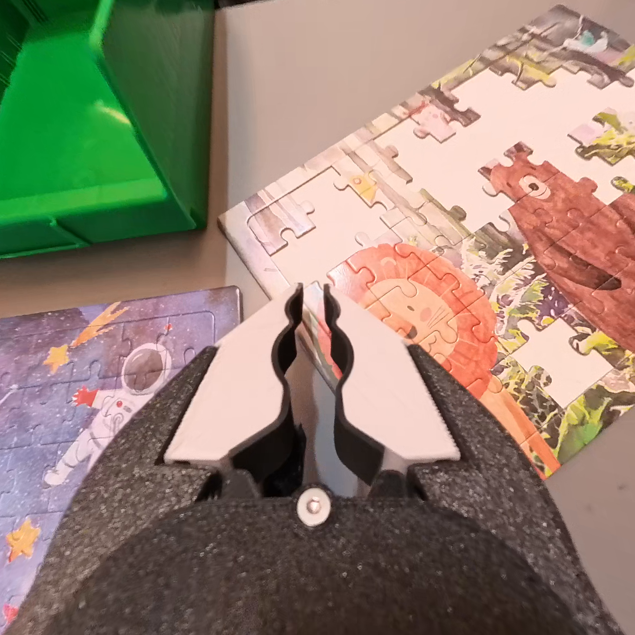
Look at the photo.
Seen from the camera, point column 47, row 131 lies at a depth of 23.5 centimeters.
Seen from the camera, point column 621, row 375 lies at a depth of 13.9 centimeters.
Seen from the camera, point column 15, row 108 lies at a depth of 24.8 centimeters.
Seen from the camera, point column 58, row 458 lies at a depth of 15.1 centimeters.
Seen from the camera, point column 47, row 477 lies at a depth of 14.9 centimeters.
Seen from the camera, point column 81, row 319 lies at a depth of 17.7 centimeters.
